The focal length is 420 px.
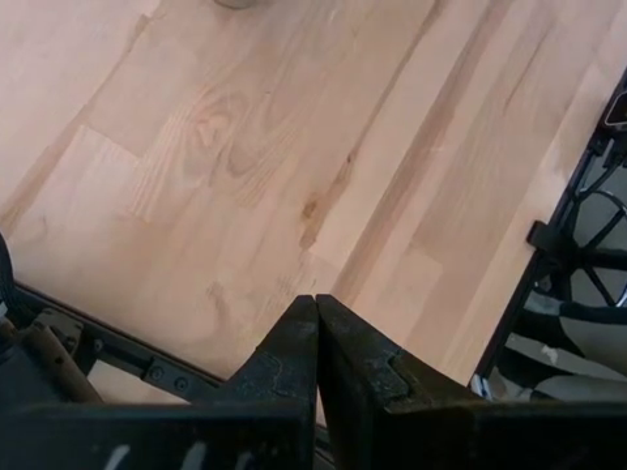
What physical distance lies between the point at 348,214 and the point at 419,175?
81 millimetres

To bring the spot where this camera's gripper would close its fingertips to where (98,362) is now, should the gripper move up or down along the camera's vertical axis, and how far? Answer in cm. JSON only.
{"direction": "down", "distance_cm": 7.2}

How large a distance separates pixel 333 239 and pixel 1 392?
263 millimetres

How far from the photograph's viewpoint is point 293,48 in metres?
0.34

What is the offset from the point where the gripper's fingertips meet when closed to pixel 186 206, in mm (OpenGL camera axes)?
(-99, 42, -208)

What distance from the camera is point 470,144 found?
415 mm

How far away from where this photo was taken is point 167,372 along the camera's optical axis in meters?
0.30

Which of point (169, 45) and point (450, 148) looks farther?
point (450, 148)

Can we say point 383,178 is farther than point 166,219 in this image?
Yes

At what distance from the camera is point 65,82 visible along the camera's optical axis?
11.00 inches

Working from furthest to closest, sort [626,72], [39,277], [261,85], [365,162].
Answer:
[626,72] > [365,162] > [261,85] > [39,277]

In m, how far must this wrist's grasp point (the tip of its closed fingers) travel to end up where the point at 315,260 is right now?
0.25

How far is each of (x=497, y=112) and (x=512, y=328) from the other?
237mm

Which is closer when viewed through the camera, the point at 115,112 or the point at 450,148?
the point at 115,112

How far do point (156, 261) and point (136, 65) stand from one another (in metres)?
0.14

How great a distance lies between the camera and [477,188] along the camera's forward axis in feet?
1.38

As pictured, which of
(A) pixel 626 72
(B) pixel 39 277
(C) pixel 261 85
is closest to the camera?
(B) pixel 39 277

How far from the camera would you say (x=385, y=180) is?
0.38 metres

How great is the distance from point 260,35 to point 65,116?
0.517 ft

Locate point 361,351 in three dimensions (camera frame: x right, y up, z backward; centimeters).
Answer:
(0.8, -2.0, -7.1)

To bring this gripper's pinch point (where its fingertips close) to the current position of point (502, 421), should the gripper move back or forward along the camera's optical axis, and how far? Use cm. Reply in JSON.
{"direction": "back", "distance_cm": 7.5}

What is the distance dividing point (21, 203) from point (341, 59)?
0.884 ft

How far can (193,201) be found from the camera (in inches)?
12.57

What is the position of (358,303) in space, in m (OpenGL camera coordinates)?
(0.039, -0.061, -0.380)

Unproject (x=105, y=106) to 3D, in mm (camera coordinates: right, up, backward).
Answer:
(-149, 92, -290)

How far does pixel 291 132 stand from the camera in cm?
34.5

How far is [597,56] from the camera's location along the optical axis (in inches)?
18.47
